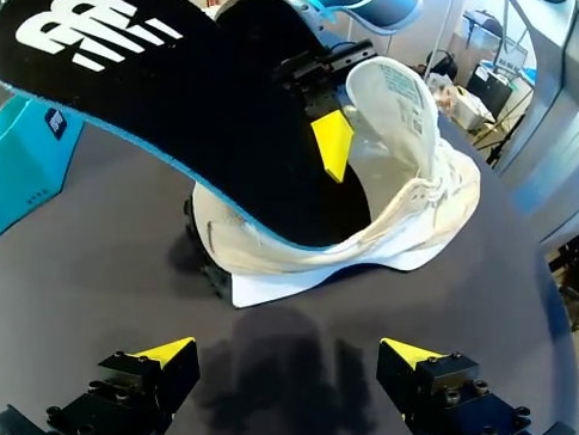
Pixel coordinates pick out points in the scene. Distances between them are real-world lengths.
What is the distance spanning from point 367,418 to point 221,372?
121 mm

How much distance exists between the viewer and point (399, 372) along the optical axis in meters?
0.08

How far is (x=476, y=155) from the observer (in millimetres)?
322

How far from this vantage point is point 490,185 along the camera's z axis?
0.29 m

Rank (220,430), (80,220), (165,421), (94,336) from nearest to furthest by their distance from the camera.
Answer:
1. (165,421)
2. (220,430)
3. (94,336)
4. (80,220)

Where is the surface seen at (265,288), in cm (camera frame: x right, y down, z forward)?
(-1.8, 5.3, 18.2)

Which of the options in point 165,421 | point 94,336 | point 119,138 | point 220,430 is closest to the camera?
point 165,421

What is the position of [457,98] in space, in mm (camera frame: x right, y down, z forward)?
(1374, -1035, 1584)

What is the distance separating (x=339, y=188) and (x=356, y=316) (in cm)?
10.8

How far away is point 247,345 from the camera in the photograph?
174mm

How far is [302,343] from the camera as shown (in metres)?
0.18

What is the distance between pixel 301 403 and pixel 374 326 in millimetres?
85

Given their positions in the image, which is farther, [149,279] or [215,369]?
[149,279]

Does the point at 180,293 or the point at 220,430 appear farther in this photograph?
the point at 180,293

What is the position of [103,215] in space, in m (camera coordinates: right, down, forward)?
(-0.217, -0.009, 0.237)

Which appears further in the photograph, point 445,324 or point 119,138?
point 119,138

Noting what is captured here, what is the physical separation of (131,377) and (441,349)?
22.7 cm

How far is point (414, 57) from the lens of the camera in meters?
2.03

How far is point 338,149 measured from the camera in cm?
14.3

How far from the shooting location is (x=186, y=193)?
254 mm

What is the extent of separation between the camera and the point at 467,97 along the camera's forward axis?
1611 millimetres

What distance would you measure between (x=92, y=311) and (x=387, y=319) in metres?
0.28

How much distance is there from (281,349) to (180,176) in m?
0.21
